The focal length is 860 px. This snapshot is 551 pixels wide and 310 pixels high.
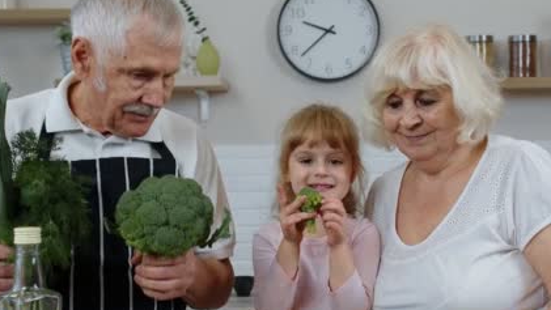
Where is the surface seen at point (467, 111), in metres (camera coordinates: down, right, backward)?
(-0.09, 0.41, -1.81)

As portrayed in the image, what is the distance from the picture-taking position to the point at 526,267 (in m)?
1.79

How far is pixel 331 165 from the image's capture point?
2.14 meters

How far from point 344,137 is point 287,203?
23 centimetres

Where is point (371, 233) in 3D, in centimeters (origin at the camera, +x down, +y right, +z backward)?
(18, 22, -200)

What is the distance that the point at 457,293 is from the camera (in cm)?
177

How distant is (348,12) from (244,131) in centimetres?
73

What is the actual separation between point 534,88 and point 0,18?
242cm

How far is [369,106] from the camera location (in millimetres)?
1963

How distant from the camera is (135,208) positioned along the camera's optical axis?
5.46ft

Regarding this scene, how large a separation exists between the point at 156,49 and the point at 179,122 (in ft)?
1.21

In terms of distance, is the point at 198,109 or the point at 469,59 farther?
the point at 198,109

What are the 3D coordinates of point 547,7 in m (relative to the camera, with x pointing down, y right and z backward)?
(-0.69, 1.27, -3.97)

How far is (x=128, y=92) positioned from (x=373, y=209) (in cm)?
67

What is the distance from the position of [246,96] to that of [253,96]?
1.2 inches

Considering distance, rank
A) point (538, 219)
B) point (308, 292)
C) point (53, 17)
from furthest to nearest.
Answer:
point (53, 17) → point (308, 292) → point (538, 219)

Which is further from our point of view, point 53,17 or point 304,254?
point 53,17

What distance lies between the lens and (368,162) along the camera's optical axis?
3.98 metres

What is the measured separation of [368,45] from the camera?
13.0 ft

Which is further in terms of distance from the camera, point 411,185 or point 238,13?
point 238,13

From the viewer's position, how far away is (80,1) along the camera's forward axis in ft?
6.08

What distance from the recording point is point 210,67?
12.5 feet

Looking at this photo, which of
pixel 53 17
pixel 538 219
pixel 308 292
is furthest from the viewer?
pixel 53 17
